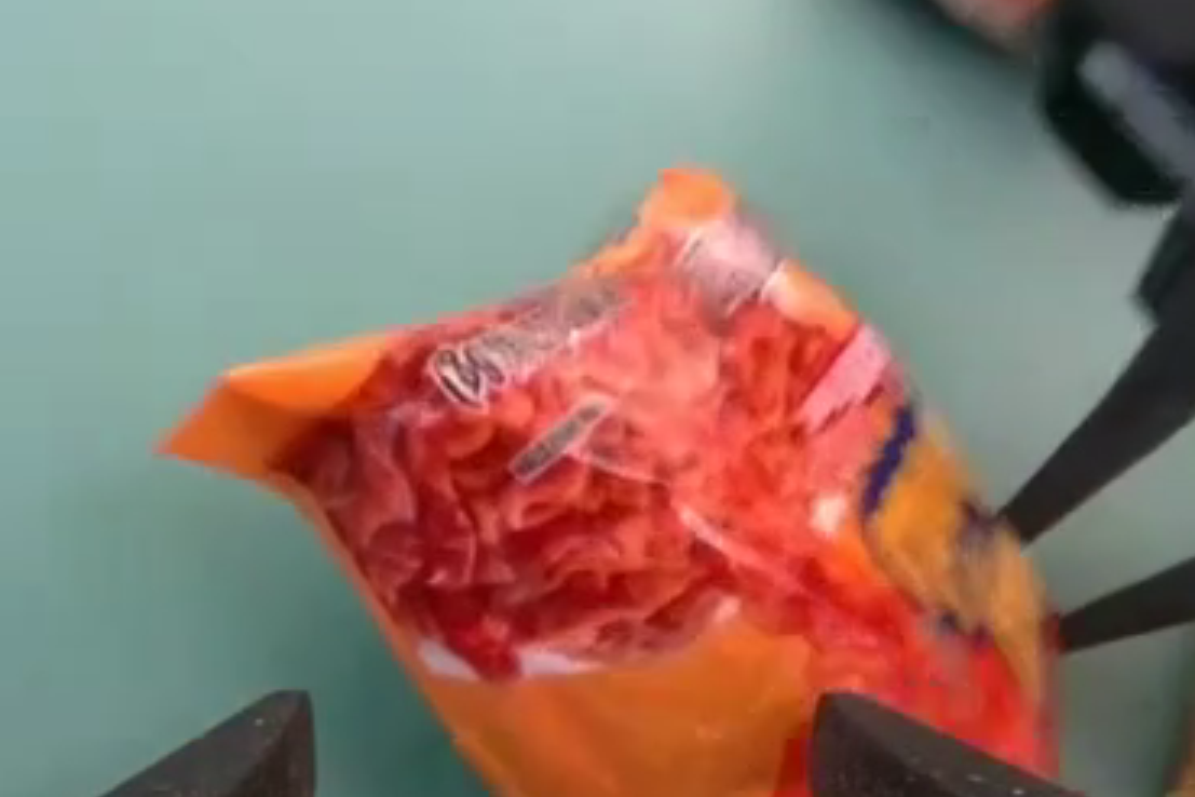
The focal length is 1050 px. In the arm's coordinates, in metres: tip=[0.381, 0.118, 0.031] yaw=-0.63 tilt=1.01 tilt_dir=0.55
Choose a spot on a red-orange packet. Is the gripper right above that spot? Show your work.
Red-orange packet: pixel (659, 578)
Where the gripper would land: (548, 749)
Error right in the picture ≈ 0.008 m
Error up in the picture ≈ 0.018 m
Picture right, in the arm's axes = (cos(yaw), sin(yaw)) = (cos(-0.63), sin(-0.63)) = (0.808, -0.589)
Picture up, in the arm's axes = (-sin(yaw), cos(yaw)) = (0.589, 0.808)
Move = error right · picture right + error up · picture up = 0.008 · (0.808, -0.589) + 0.018 · (0.589, 0.808) = (0.017, 0.010) m
New position = tip + move = (0.381, 0.118) + (0.017, 0.010) = (0.398, 0.128) m
Length of the move = √(0.017² + 0.010²) = 0.01972 m
Lined up (within 0.02 m)? 0.01972 < 0.02, so yes
